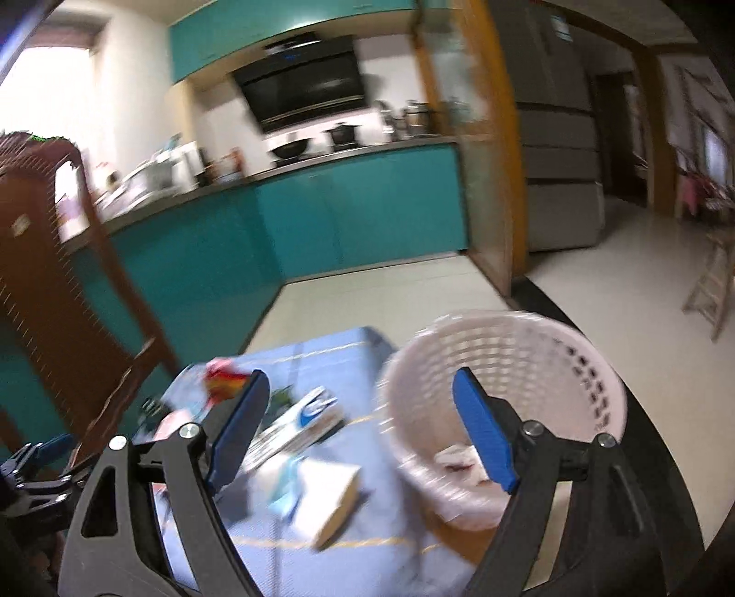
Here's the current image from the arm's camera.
the flat white packet at 329,501 depth (from camera) - 7.7in
the spot at 337,154 to the flat white packet at 329,501 dist - 66.6in
the spot at 502,163 depth estimate - 39.2in
the spot at 497,237 depth value - 49.3in
more remote of the spot at 337,154 and the spot at 511,322 - the spot at 337,154
depth at the spot at 290,301 - 66.7in
